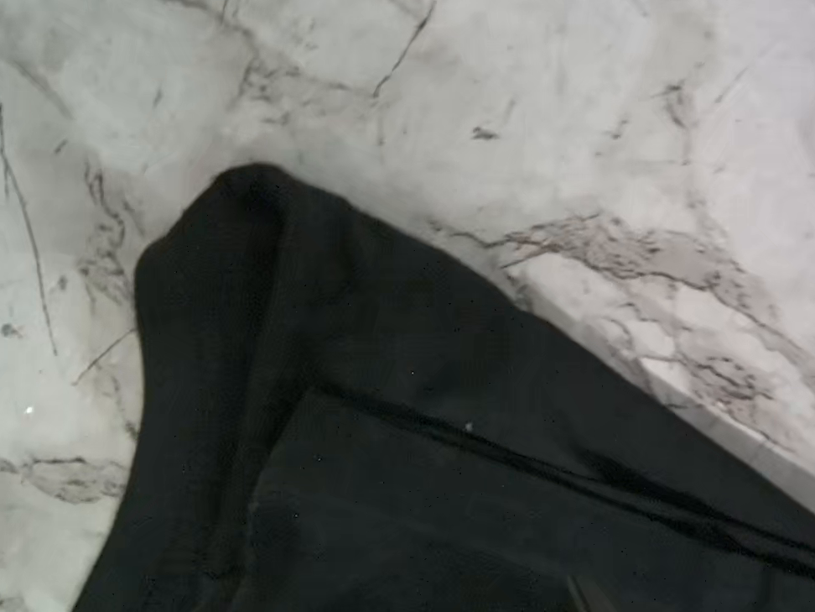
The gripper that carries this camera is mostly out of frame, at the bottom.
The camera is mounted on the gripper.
The lateral offset of the black cloth at pixel (393, 459) from the gripper fingertips is 1 mm to the left.
Seen from the camera, the black cloth at pixel (393, 459) lies at a depth of 150 mm.
